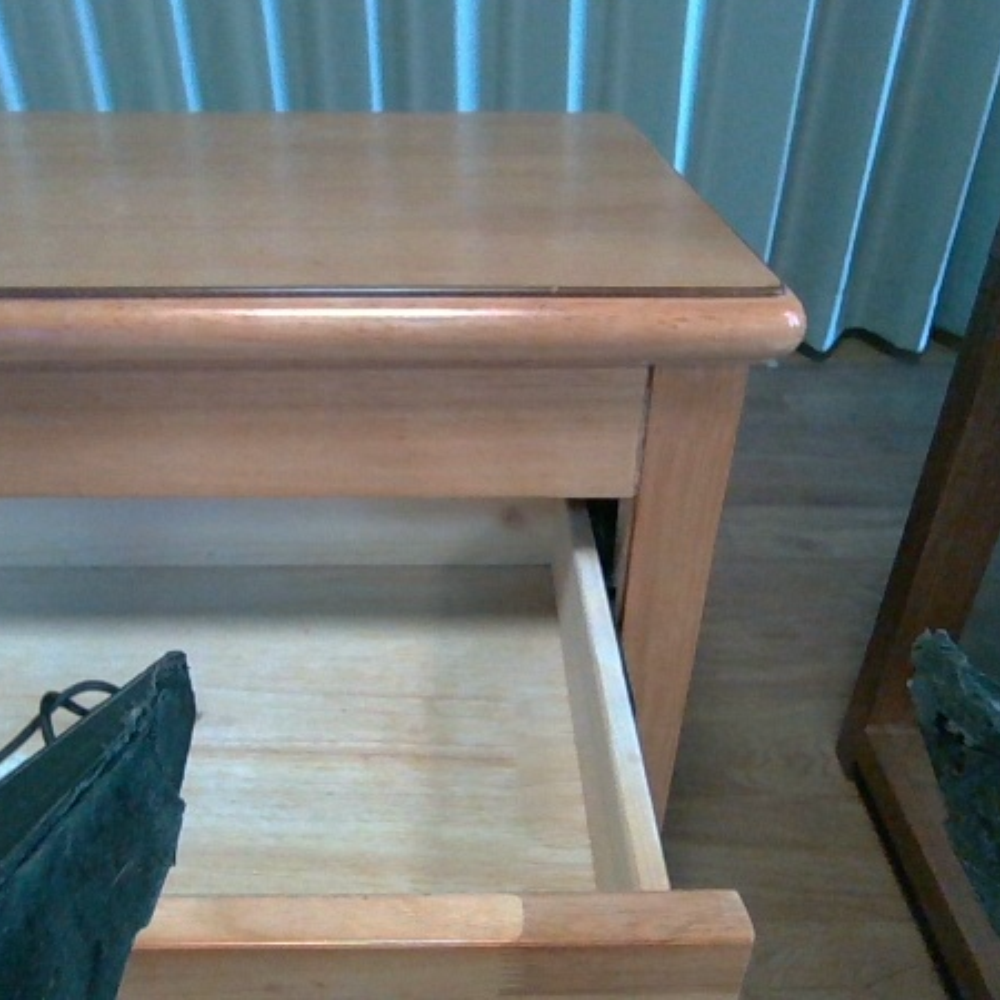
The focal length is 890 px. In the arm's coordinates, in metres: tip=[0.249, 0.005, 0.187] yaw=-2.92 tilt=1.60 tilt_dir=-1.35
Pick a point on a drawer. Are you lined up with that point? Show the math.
Drawer: at (418, 821)
Where the gripper would land if lowered vertically: below the image
Gap right in the image ≈ -0.032 m
Gap up in the image ≈ 0.175 m
Image right, in the arm's axes = (cos(yaw), sin(yaw)) = (cos(-2.92), sin(-2.92)) = (-0.976, -0.220)
Image up, in the arm's axes = (-sin(yaw), cos(yaw)) = (0.220, -0.976)
Move = gap right × image right + gap up × image up = -0.032 × (-0.976, -0.220) + 0.175 × (0.220, -0.976) = (0.070, -0.164) m
Target = tip + move = (0.249, 0.005) + (0.070, -0.164) = (0.319, -0.159) m
Length of the move = √(0.070² + (-0.164)²) = 0.178 m
Lined up (within 0.02 m)? 0.178 ≥ 0.02, so no
